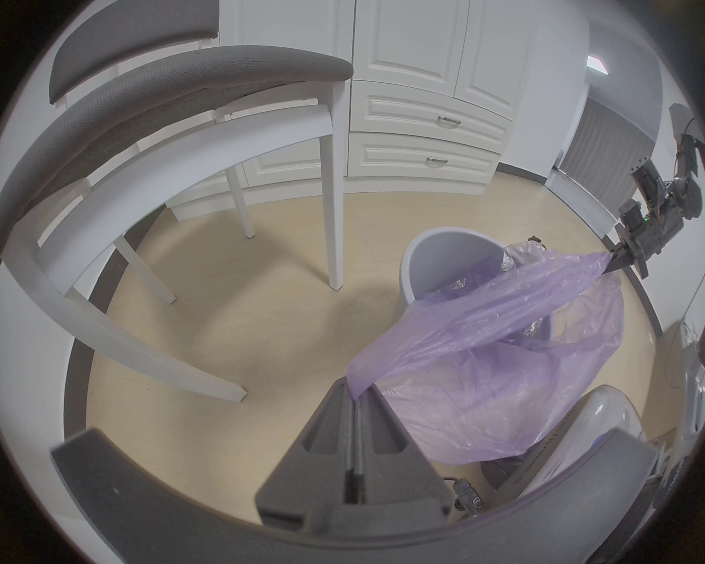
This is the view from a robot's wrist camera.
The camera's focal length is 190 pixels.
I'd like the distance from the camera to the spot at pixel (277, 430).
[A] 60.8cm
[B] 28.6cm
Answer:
B
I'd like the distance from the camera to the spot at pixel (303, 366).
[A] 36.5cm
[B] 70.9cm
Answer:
A
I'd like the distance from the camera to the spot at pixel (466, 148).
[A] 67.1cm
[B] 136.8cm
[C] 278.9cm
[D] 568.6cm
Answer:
A
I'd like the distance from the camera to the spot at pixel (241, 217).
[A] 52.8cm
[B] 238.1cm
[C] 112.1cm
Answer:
A
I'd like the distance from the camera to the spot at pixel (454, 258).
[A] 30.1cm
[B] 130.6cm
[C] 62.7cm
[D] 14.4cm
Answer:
A
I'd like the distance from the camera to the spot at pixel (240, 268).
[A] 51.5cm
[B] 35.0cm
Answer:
A
